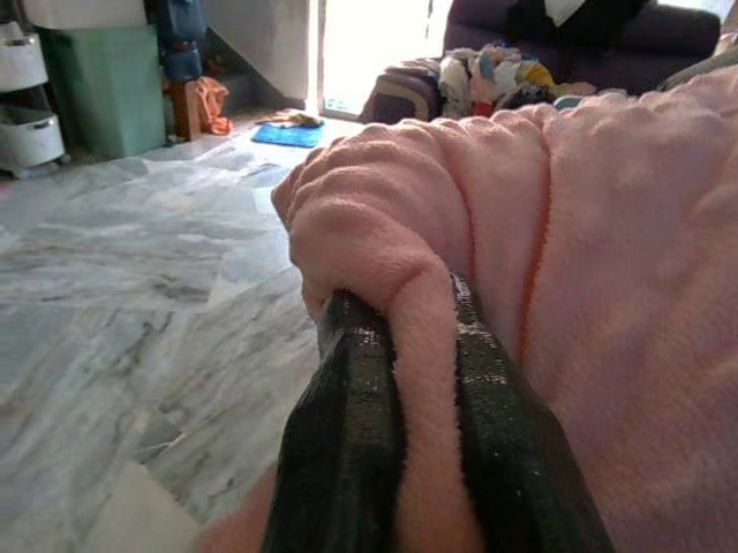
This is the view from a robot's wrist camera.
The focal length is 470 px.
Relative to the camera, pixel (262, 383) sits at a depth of 108.7 centimetres.
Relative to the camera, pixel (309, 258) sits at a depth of 8.8 centimetres.
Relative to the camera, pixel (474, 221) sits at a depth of 10.4 centimetres.
